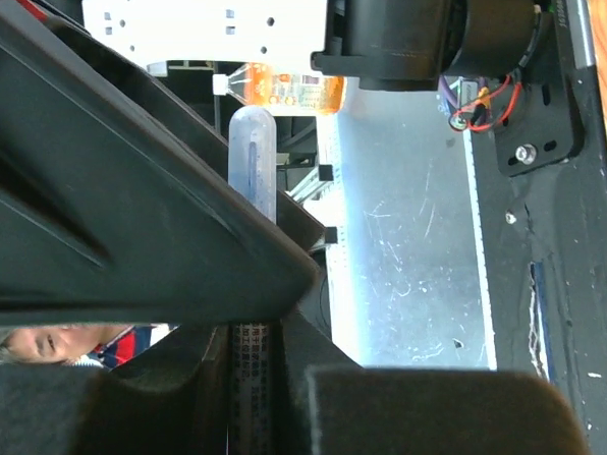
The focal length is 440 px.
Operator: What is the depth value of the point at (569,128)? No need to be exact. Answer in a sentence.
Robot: I'd say 11 inches.
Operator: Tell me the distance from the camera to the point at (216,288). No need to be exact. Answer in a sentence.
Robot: I'd say 3 inches.
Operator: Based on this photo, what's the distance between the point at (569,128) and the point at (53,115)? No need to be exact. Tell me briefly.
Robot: Somewhere around 12 inches.
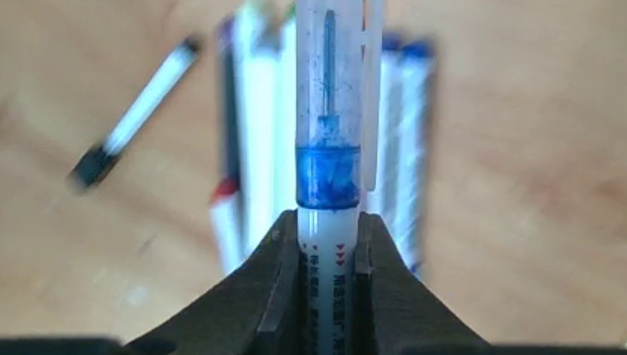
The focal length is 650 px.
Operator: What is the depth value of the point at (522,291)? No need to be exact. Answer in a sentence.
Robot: I'd say 10 inches.
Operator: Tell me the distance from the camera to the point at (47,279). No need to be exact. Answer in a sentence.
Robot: I'd say 16 inches.
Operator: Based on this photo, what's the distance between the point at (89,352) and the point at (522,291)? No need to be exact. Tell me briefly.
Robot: Somewhere around 10 inches.
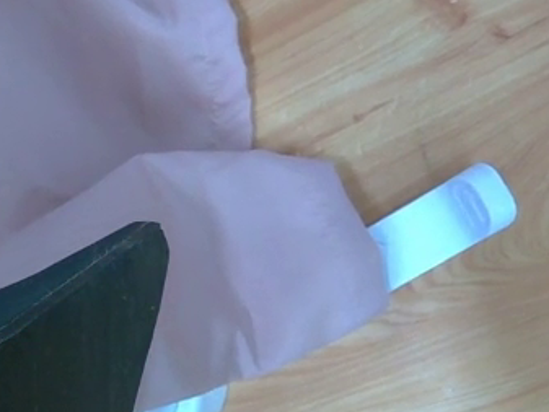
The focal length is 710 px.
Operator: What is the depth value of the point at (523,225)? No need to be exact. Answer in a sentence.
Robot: I'd say 12 inches.
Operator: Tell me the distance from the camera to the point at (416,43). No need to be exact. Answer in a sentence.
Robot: I'd say 12 inches.
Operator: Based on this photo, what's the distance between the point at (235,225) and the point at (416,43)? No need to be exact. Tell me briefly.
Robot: Somewhere around 5 inches.
